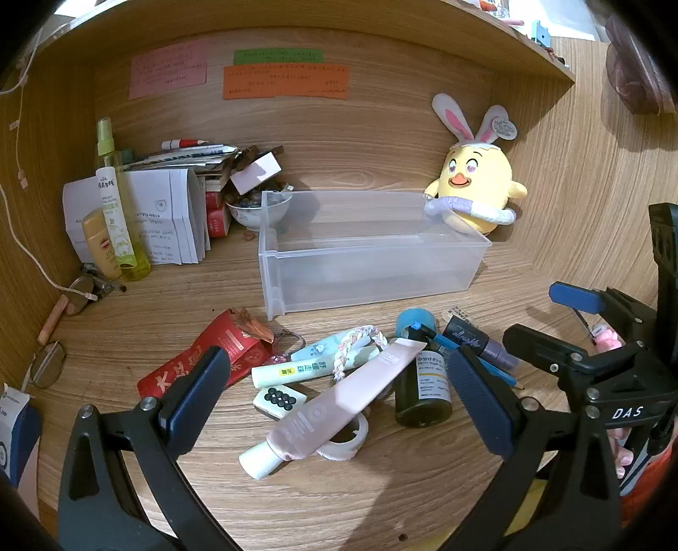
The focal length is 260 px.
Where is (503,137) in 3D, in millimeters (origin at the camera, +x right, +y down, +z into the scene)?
(310, -258, 371)

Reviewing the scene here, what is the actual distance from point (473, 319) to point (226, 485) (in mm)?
291

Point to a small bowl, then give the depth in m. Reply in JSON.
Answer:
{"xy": [254, 212], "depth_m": 0.352}

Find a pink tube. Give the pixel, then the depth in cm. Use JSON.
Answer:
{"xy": [339, 403], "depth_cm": 15.1}

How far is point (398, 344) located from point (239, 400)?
0.430 feet

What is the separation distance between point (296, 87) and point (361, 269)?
331 millimetres

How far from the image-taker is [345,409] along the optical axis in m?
0.147

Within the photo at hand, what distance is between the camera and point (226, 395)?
0.180m

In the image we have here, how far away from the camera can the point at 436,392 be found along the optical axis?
0.154 m

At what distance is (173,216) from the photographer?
0.875ft

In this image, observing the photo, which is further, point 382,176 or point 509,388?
point 382,176

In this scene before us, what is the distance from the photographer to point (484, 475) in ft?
0.424

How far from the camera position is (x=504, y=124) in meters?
0.369

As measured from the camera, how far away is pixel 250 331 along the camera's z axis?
7.94 inches

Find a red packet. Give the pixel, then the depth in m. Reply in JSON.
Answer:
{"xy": [218, 336], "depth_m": 0.199}

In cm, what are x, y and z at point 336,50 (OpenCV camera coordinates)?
(-0.4, -37.4, 31.5)

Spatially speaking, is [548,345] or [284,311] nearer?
[548,345]

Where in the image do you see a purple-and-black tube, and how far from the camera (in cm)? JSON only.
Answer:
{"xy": [483, 343], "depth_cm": 21.3}

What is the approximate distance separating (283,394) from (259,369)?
2.5 cm

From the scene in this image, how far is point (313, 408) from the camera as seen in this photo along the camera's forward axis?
153 mm

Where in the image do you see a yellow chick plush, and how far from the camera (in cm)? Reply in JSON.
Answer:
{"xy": [479, 187], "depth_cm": 37.5}

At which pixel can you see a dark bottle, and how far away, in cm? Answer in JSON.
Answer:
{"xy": [424, 390], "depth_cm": 15.6}

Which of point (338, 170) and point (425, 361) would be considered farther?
point (338, 170)
